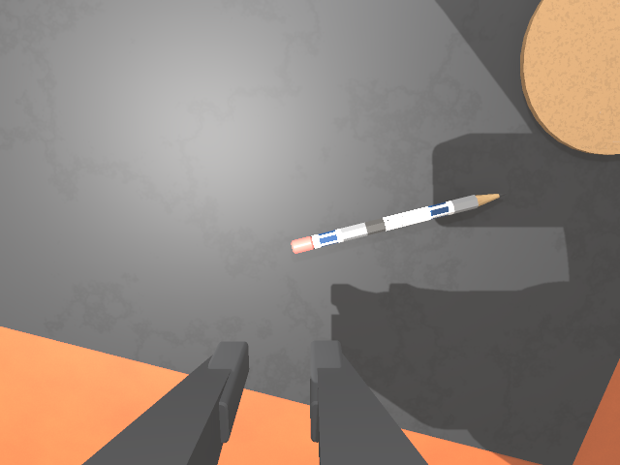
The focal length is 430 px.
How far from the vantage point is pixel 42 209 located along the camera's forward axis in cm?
24.0

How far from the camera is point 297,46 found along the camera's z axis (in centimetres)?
22.3

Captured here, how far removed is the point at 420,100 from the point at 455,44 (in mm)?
33

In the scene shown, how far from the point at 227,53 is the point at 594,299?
24.7cm

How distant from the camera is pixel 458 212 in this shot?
239 mm

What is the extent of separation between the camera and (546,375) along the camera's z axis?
0.843 ft

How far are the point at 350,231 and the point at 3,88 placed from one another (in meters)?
0.20

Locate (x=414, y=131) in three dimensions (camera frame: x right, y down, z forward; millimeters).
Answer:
(56, -54, 231)

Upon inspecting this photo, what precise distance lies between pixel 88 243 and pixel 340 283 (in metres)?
0.14

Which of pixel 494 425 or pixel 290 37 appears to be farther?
pixel 494 425

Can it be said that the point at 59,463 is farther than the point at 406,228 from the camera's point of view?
Yes

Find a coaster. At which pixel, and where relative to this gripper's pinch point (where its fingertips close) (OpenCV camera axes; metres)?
(574,73), offset (0.146, -0.119, 0.095)

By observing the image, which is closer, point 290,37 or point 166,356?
point 290,37

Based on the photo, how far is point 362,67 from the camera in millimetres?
225

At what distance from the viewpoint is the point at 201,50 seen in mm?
224

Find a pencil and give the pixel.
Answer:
(391, 222)

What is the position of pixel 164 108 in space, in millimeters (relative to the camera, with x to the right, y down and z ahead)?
(-78, -66, 229)

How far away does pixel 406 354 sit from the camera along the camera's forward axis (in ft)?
0.84

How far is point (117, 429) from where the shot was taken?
0.873 feet
